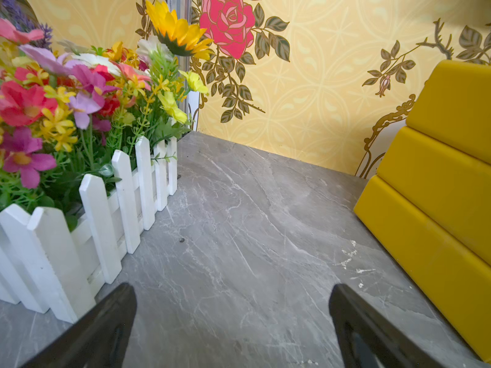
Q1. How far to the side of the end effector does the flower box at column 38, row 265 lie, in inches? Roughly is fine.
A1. 5 in to the left.

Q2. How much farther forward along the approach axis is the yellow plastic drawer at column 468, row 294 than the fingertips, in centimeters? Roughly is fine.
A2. About 7 cm.

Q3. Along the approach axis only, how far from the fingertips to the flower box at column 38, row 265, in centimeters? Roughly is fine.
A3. About 3 cm.

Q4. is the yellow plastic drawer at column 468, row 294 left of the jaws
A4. No.

